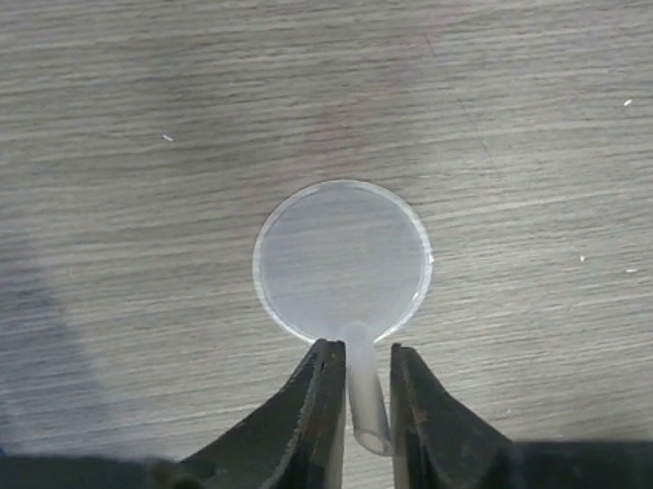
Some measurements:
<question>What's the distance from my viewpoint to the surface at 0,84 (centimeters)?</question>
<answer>19.3</answer>
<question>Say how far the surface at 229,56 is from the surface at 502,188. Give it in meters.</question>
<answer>0.101</answer>
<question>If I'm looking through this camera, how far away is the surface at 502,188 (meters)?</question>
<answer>0.211</answer>
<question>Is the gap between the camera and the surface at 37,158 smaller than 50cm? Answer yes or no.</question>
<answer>yes</answer>
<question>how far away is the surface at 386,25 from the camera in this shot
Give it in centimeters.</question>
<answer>19.2</answer>
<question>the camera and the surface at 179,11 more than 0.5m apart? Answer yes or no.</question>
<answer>no</answer>
